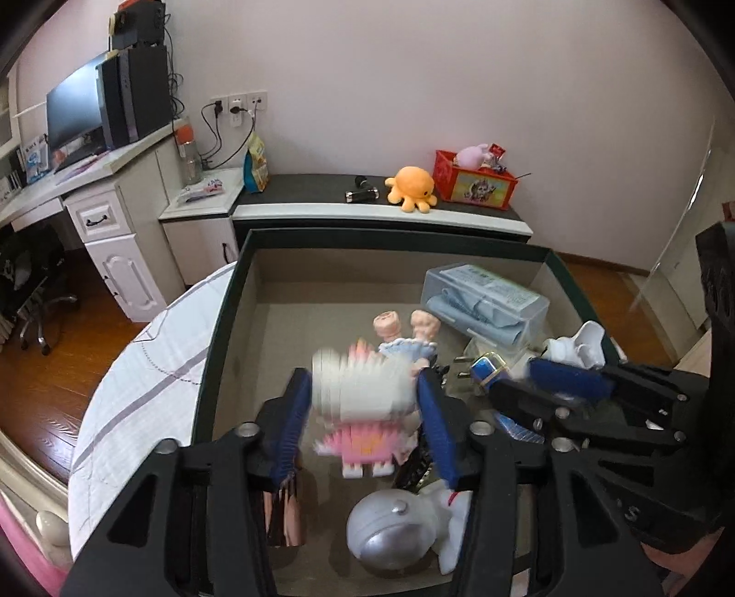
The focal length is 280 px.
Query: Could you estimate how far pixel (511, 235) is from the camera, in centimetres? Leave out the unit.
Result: 101.2
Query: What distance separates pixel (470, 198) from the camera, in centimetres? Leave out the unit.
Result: 106.8
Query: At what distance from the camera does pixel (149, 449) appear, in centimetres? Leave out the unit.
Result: 13.1
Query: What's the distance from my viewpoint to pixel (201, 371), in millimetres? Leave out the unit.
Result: 179
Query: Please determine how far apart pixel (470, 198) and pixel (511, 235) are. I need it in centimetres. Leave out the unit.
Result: 23.2
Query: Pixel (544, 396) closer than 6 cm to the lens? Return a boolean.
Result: false
